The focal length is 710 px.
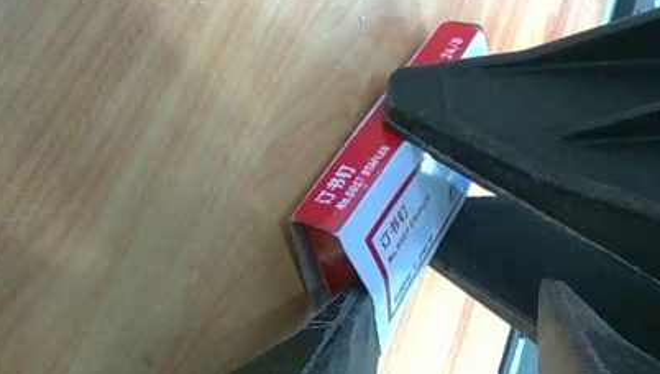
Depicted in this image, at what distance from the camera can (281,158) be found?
5.14 inches

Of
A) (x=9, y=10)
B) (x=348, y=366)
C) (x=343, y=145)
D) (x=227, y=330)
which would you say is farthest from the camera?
(x=343, y=145)

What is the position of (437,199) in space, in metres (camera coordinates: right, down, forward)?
(0.024, 0.003, 0.158)

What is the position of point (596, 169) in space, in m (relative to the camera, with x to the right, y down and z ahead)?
(0.047, -0.003, 0.120)

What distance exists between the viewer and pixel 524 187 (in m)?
0.123

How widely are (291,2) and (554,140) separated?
5.2 cm

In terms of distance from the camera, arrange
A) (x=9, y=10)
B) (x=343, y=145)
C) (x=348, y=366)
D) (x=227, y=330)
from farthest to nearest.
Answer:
1. (x=343, y=145)
2. (x=227, y=330)
3. (x=348, y=366)
4. (x=9, y=10)

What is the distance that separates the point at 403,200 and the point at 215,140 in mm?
45

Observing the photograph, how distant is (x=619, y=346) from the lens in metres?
0.097

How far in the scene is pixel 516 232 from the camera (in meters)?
0.168

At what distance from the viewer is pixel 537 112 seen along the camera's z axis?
0.433 ft

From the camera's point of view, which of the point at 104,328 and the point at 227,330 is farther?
the point at 227,330

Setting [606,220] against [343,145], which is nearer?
[606,220]

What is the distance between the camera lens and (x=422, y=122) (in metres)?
0.136

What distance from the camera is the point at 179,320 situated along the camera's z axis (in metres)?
0.115

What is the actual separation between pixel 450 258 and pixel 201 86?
0.080 meters

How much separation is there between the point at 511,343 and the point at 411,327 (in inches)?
4.54

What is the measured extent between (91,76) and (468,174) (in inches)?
2.70

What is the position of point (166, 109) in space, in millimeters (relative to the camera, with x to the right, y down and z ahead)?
(-22, -11, 105)

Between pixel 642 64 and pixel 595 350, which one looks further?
pixel 642 64

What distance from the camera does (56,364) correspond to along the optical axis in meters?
0.096

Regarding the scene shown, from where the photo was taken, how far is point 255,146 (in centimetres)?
12.3

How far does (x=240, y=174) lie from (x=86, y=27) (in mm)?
37
